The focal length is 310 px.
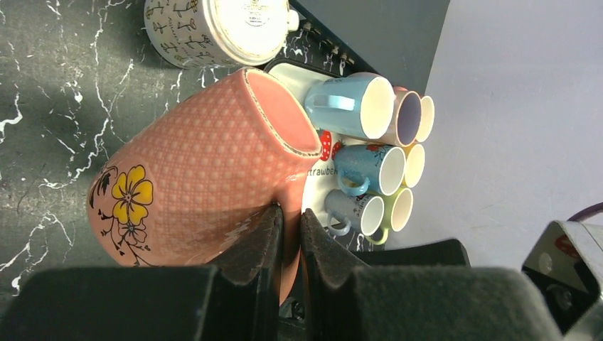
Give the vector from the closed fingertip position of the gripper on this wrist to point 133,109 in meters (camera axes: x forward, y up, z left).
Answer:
(0.154, 0.082, 0.159)

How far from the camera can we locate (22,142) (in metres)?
0.249

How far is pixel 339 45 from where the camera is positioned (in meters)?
0.455

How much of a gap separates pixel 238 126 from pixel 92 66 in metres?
0.234

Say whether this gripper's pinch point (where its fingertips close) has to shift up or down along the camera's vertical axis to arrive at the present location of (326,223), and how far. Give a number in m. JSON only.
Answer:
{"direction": "down", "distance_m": 0.074}

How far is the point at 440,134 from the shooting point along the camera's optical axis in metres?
0.746

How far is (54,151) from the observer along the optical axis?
265 mm

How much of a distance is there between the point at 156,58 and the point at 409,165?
0.440m

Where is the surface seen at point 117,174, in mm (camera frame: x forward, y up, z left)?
(140, 0, 82)

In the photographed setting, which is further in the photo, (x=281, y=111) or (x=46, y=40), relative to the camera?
(x=46, y=40)

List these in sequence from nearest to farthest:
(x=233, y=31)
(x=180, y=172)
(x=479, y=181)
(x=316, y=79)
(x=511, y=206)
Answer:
1. (x=180, y=172)
2. (x=233, y=31)
3. (x=316, y=79)
4. (x=511, y=206)
5. (x=479, y=181)

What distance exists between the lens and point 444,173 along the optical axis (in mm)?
739

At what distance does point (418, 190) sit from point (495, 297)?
0.805 m

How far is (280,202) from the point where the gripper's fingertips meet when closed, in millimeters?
21

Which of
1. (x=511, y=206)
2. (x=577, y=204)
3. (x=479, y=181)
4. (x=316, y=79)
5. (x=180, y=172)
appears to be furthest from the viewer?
(x=479, y=181)

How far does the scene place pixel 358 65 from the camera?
51.3 cm

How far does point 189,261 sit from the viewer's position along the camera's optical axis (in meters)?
0.139

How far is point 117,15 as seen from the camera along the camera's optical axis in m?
0.278

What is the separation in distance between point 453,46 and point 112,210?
2.663ft

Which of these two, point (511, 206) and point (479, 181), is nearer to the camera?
point (511, 206)

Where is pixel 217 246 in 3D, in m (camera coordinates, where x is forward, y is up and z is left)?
(0.137, -0.033, 0.035)

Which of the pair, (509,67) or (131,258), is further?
(509,67)

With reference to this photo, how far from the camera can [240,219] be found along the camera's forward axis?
0.433 feet

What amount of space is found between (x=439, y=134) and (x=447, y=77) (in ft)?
0.456

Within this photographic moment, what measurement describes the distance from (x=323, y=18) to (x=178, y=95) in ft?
0.714

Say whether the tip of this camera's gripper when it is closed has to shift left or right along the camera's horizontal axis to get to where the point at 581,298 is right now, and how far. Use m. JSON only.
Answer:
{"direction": "right", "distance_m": 0.118}

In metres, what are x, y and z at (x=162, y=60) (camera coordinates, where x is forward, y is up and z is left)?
(0.314, 0.116, 0.137)
